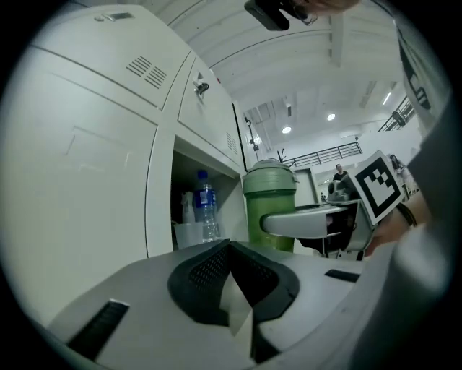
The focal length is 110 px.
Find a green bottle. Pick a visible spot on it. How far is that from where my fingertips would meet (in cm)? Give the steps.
Where the fingertips would meet: at (238, 235), depth ≈ 11.0 cm
Green bottle: at (269, 205), depth ≈ 13.9 cm
Forward = object depth − fingertip depth = 13.9 − 11.0 = 2.9 cm
Right of the fingertips ≈ 4.3 cm
Down from the fingertips ≈ -2.7 cm
Total distance = √(forward² + right² + down²) = √(2.9² + 4.3² + (-2.7)²) = 5.8 cm
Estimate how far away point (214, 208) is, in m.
0.312
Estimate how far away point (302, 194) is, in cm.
33.0
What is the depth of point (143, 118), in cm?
10.1
